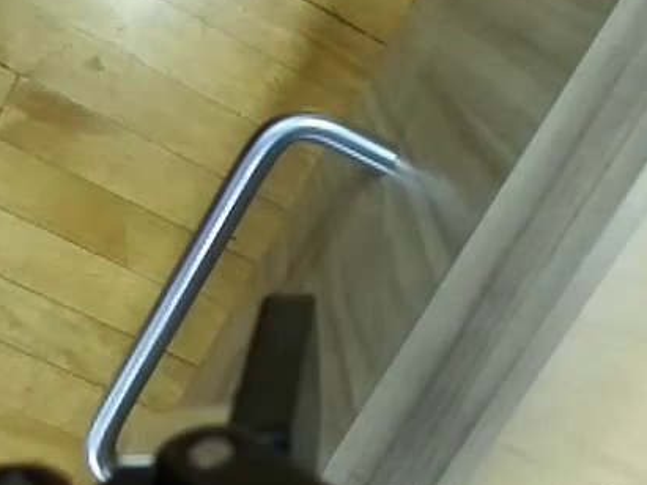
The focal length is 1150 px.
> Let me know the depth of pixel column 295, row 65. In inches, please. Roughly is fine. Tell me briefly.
Looks like 41 inches.
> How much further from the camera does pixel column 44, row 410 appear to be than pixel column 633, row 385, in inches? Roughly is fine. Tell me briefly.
Roughly 32 inches.
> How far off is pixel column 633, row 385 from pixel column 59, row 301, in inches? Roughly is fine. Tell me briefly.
Somewhere around 34 inches.
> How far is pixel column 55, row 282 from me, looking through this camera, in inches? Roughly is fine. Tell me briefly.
44 inches or so.
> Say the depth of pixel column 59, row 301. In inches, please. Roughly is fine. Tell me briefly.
Maybe 44 inches.
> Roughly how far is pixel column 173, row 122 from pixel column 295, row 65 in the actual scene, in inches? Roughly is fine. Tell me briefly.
I get 5 inches.
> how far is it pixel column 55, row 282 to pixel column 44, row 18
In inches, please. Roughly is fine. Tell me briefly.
Around 10 inches.
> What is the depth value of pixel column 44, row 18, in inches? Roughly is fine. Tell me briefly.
40 inches, roughly.
